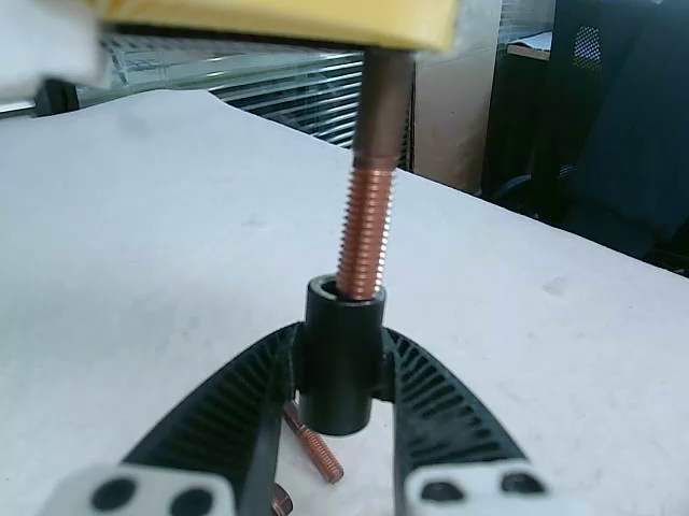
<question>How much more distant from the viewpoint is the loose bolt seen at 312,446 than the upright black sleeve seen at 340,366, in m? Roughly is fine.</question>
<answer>0.11</answer>
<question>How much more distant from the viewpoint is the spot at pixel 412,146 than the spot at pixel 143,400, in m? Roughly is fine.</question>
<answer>1.16</answer>
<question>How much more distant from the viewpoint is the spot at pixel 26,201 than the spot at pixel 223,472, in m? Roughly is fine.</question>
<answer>0.37</answer>
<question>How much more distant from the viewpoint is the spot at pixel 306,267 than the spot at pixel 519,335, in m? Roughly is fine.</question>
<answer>0.05</answer>
